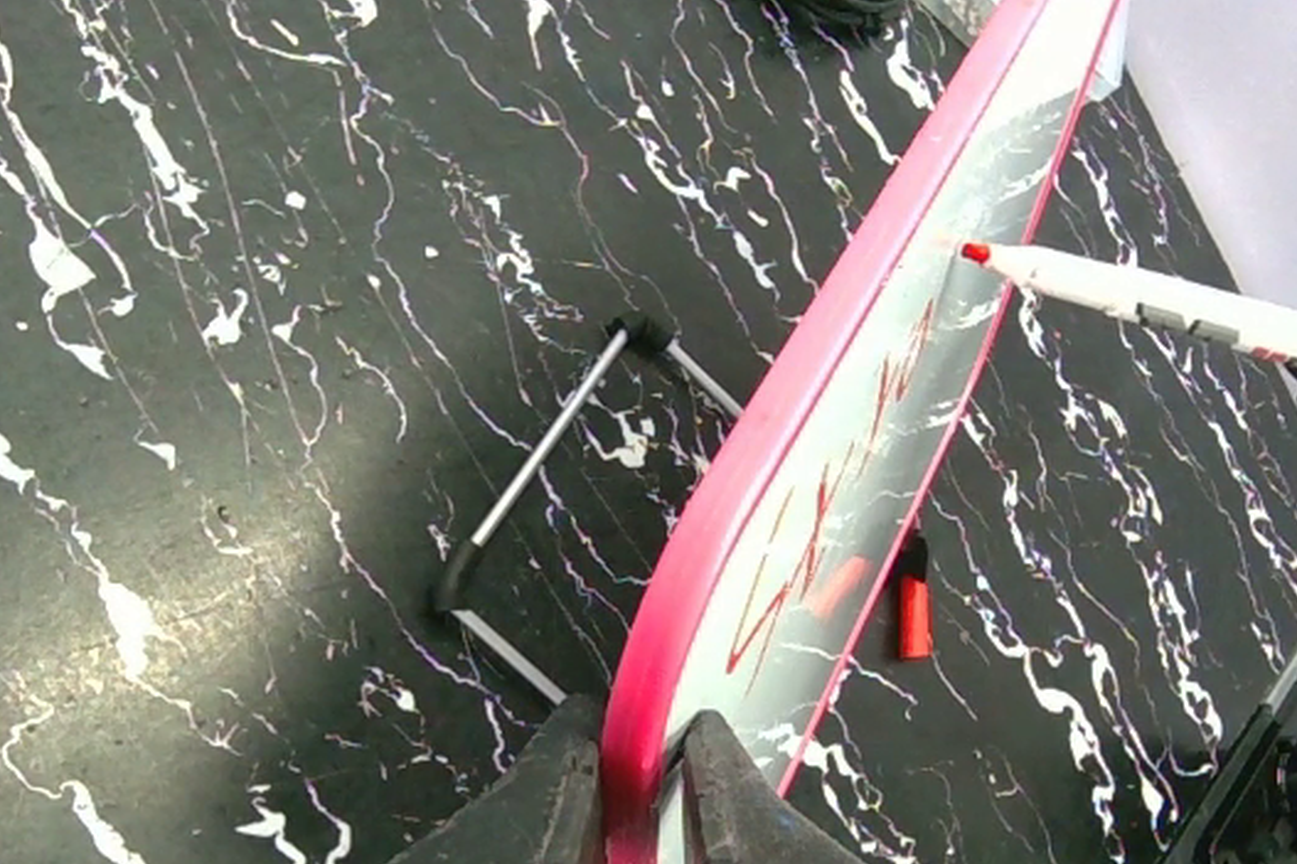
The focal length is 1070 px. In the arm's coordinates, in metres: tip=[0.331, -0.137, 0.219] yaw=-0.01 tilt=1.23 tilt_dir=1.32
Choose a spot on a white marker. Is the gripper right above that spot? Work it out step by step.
White marker: pixel (1281, 336)
Going straight down, the gripper lands at: (266, 811)
Offset right in the image ≈ 0.129 m
Offset up in the image ≈ 0.084 m
Image right, in the arm's axes = (cos(yaw), sin(yaw)) = (cos(-0.01), sin(-0.01)) = (1.000, -0.010)
Image up, in the arm's axes = (-sin(yaw), cos(yaw)) = (0.010, 1.000)
Move = offset right × image right + offset up × image up = 0.129 × (1.000, -0.010) + 0.084 × (0.010, 1.000) = (0.130, 0.083) m
Goal = tip + move = (0.331, -0.137) + (0.130, 0.083) = (0.461, -0.054) m
Distance to move = √(0.130² + 0.083²) = 0.154 m
Lined up (within 0.02 m)? 0.154 ≥ 0.02, so no
